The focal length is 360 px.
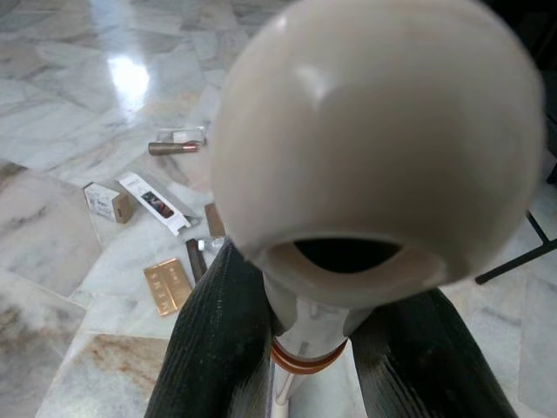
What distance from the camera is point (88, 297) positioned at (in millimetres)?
831

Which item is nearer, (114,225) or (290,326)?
(290,326)

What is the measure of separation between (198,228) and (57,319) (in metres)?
0.385

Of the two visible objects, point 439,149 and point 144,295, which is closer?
point 439,149

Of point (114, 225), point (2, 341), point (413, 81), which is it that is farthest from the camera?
point (114, 225)

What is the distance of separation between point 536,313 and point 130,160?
4.043 ft

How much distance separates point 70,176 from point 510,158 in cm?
125.0

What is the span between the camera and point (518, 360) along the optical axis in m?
0.789

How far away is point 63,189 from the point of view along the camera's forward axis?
1055mm

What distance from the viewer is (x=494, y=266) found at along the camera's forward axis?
0.937m

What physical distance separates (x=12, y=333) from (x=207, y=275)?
0.944 meters

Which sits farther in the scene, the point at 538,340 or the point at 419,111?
the point at 538,340

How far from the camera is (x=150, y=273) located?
0.865m

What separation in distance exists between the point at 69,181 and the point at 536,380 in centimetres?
132.7

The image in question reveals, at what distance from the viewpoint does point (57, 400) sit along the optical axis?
69.2 cm

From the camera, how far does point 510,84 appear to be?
2.41 inches

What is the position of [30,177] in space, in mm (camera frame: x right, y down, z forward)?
(-776, -97, 1084)

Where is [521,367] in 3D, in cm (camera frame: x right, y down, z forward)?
(53.5, 35.5, 78.0)

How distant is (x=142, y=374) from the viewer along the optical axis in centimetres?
72.7

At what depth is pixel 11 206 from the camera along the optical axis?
1.001m

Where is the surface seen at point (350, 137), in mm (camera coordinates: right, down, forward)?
(10, -11, 52)

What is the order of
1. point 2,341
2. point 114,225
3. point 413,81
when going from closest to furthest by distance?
point 413,81
point 2,341
point 114,225

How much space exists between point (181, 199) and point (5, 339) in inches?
20.31
